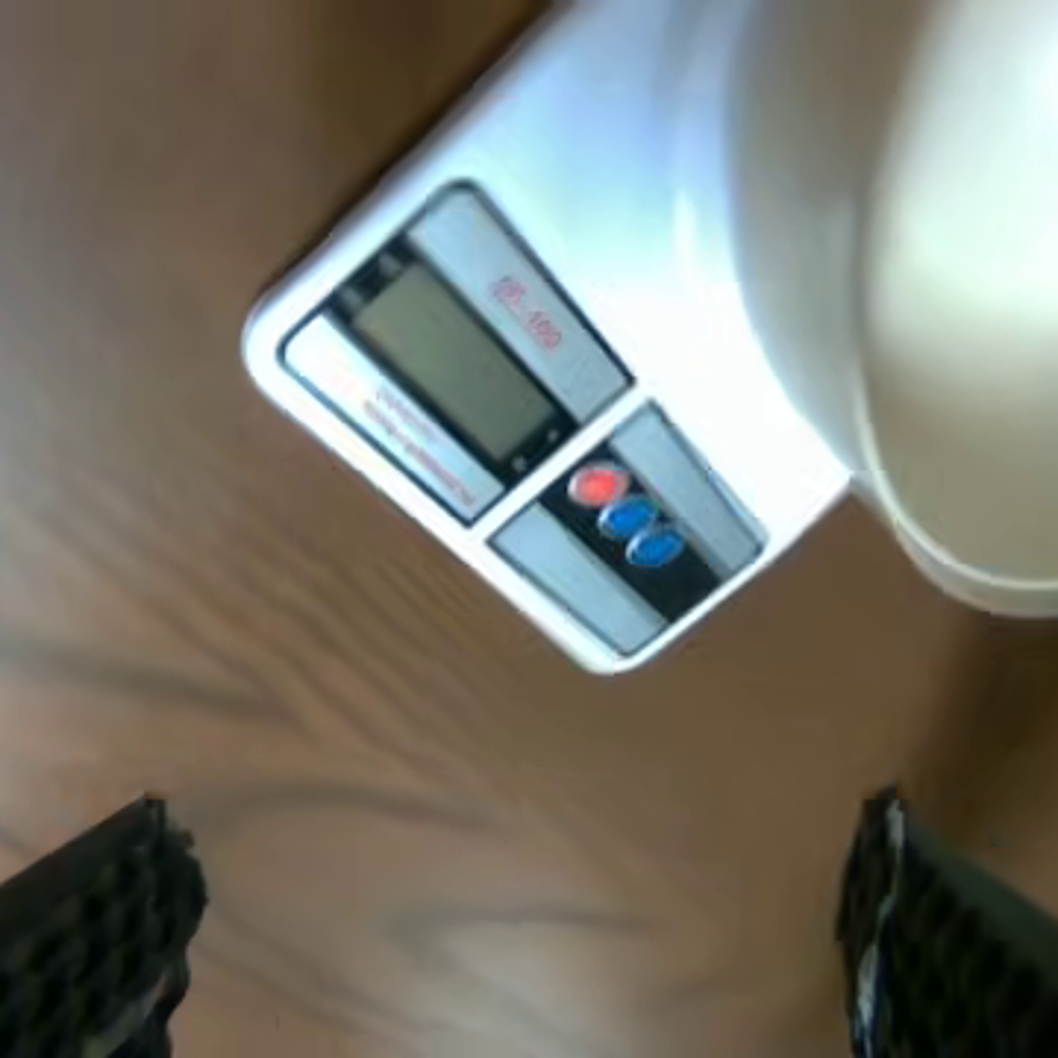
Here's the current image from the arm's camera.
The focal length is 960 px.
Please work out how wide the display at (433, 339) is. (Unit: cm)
2.0 cm
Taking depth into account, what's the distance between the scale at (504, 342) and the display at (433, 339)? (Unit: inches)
0.6 in
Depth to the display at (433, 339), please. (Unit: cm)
20.8 cm
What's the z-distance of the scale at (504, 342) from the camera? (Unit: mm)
214 mm
